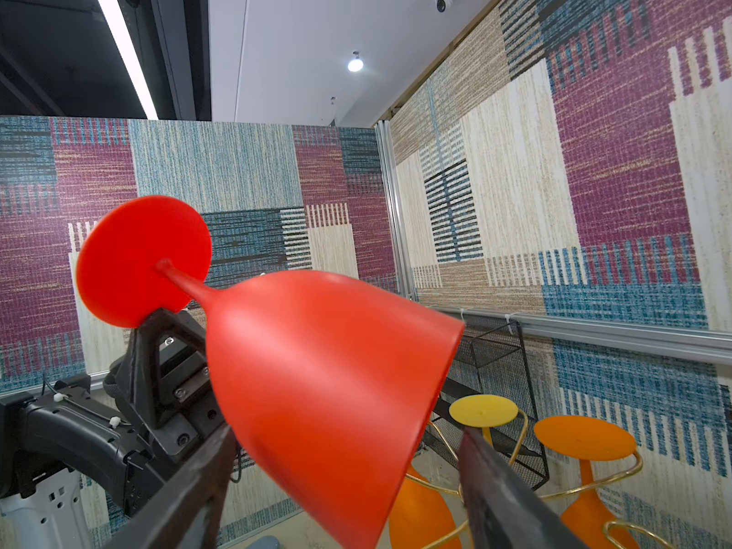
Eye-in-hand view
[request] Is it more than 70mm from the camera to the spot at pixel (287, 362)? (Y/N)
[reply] Y.
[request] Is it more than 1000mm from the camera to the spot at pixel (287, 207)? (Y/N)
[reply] N.
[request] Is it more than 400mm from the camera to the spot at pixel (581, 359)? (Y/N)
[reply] Y.
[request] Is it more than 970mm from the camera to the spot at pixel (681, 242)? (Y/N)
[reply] N.
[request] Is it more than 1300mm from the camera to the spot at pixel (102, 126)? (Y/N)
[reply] N.
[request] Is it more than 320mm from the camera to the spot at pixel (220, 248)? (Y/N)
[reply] Y.
